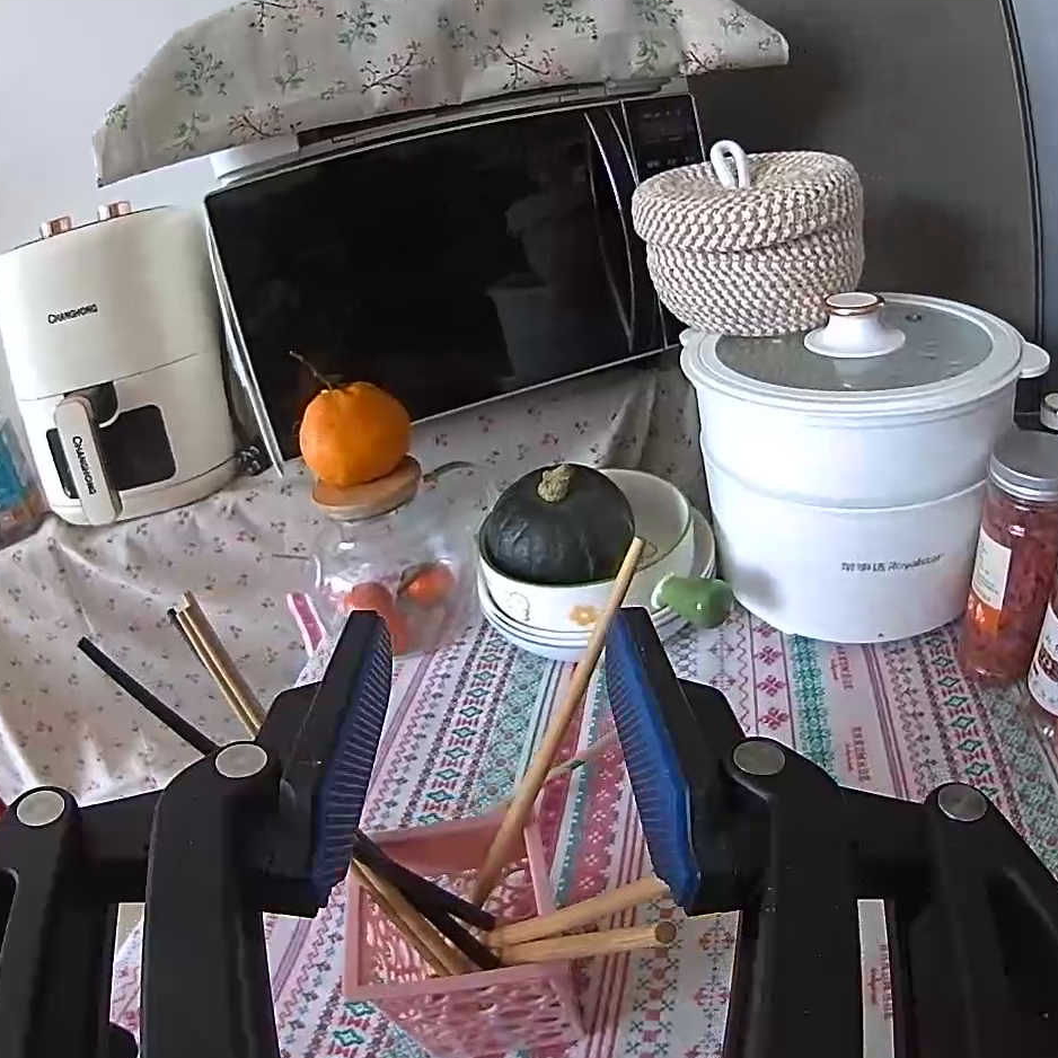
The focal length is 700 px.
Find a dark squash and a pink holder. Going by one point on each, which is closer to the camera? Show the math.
Dark squash: pixel (563, 526), depth ≈ 44.4 cm
Pink holder: pixel (500, 1010), depth ≈ 19.8 cm
Comparison: 19.8 < 44.4
Closer to the camera: pink holder
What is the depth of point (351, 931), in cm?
20.3
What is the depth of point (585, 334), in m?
0.636
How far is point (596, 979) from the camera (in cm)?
24.9
